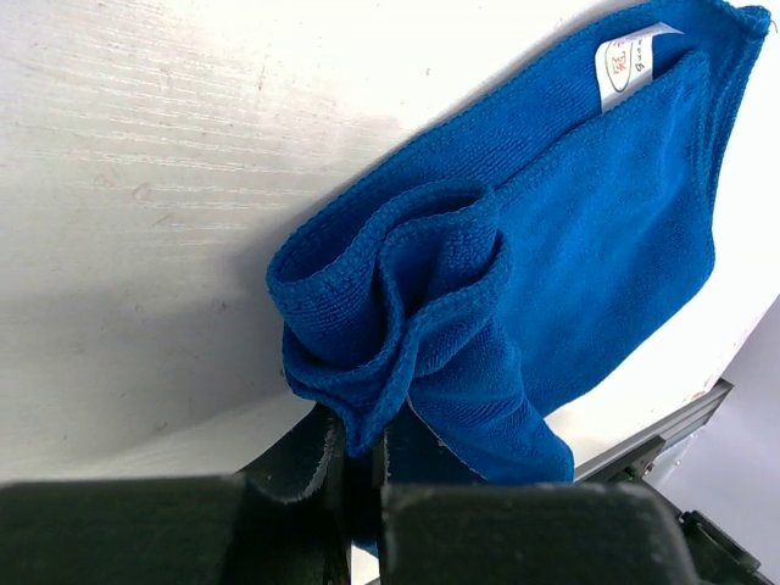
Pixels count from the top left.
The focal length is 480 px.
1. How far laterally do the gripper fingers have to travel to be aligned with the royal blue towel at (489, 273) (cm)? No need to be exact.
3 right
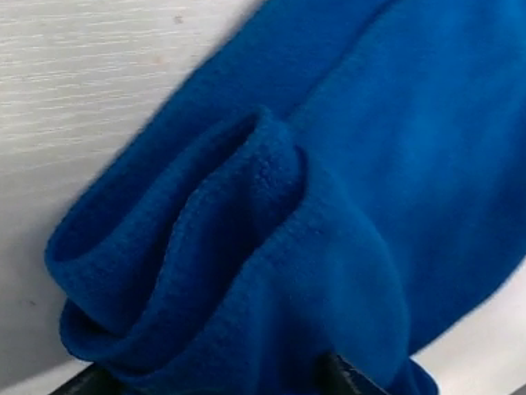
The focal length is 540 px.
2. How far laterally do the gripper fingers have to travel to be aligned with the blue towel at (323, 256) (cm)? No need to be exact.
3 right
